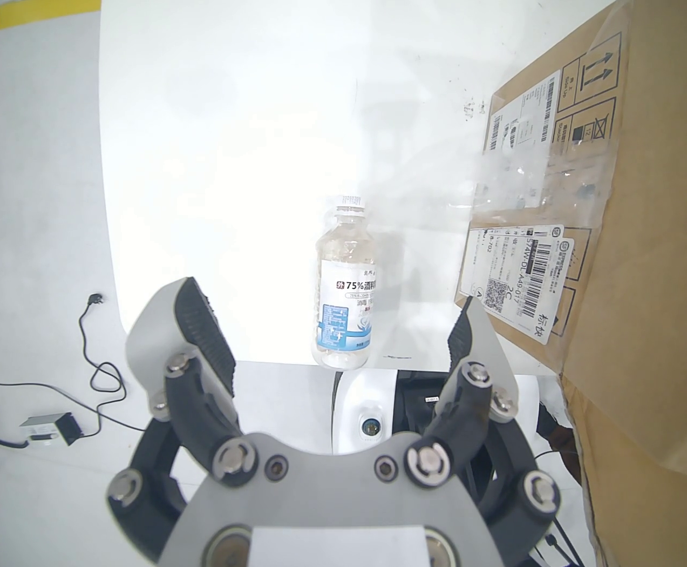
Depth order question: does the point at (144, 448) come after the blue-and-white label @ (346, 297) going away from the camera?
nope
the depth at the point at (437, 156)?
roughly 28.5 cm
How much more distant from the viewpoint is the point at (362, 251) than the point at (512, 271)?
roughly 4.1 cm
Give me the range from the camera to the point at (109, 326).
roughly 92.1 cm
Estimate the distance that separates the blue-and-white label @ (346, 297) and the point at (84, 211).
roughly 112.0 cm
